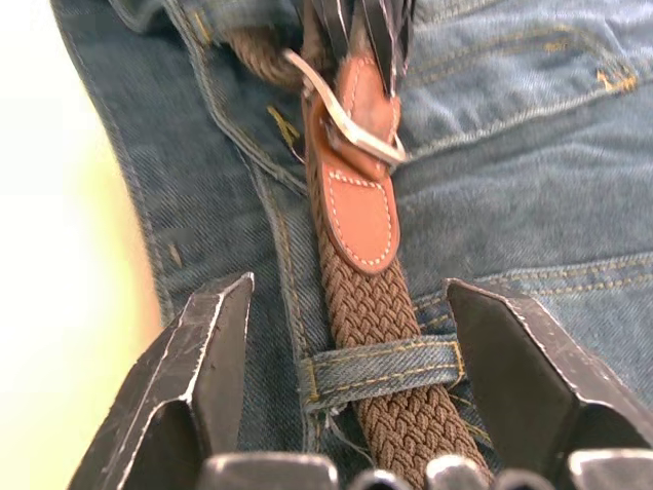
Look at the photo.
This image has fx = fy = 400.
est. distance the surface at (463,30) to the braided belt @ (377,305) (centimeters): 13
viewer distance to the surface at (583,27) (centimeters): 18
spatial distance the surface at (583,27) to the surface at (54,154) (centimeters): 24
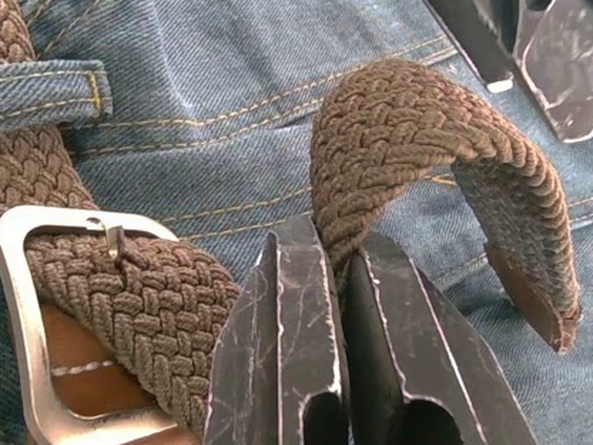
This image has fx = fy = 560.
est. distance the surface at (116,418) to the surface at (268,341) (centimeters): 4
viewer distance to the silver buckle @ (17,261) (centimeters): 9
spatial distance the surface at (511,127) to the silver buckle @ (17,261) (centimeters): 8
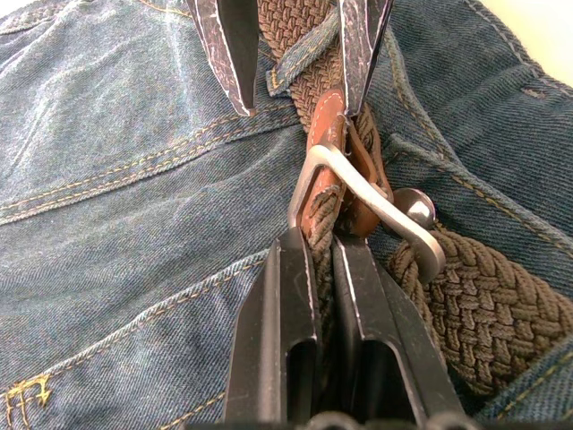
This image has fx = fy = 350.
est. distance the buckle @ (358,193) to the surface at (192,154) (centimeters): 9
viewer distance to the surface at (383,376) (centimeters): 6
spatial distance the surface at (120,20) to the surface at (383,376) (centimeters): 22
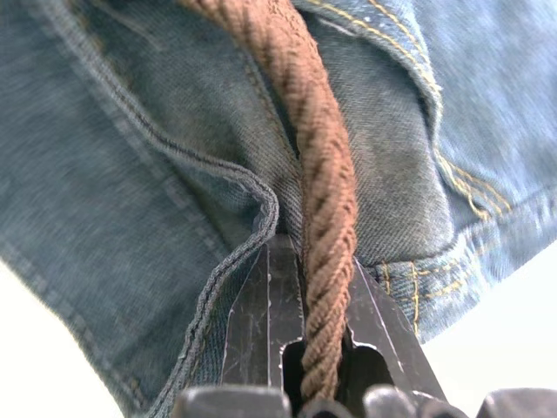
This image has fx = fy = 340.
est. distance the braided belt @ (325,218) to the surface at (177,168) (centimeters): 5
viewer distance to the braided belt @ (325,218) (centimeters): 6
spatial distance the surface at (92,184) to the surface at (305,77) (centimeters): 7
